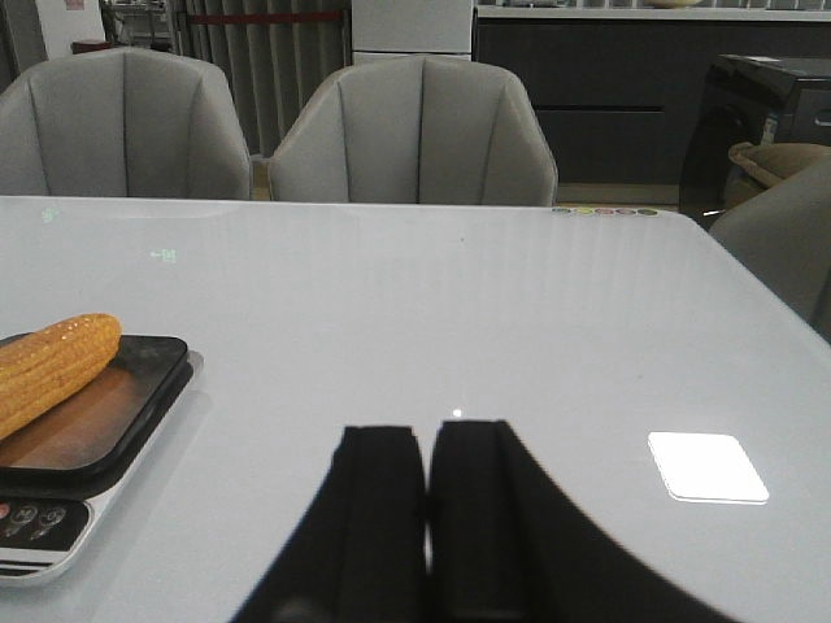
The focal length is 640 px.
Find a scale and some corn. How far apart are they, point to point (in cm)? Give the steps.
Scale: pixel (68, 464), depth ≈ 33.9 cm
Corn: pixel (47, 364), depth ≈ 36.7 cm
Difference in the image plane ≈ 5.6 cm
Depth difference = 36.7 - 33.9 = 2.8 cm
Distance = √(difference in the image plane² + depth difference²) = √(5.6² + 2.8²) = 6.3 cm
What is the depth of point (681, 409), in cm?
45.7
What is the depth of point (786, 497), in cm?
37.7
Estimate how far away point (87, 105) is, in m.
1.13
